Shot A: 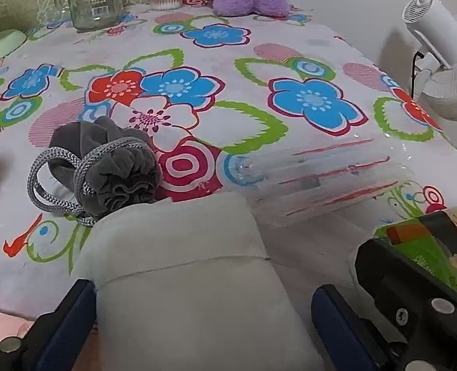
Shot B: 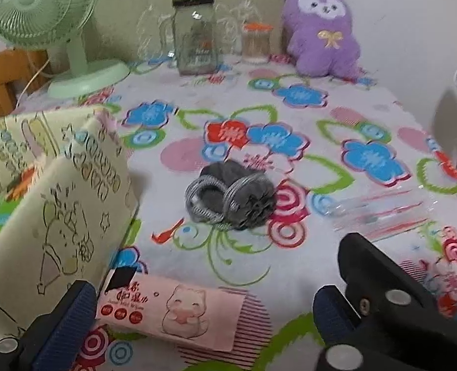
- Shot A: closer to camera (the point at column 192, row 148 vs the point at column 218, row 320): the point at column 218, row 320
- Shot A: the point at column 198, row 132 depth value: 19.7 cm
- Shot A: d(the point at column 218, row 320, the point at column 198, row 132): 13.3 cm
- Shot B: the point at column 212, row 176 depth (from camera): 22.7 cm
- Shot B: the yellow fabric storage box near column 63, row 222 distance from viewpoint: 13.9 cm
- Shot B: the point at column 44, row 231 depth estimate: 12.2 cm
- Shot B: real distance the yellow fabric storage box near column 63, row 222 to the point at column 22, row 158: 12.3 cm
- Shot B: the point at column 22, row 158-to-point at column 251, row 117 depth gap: 16.3 cm
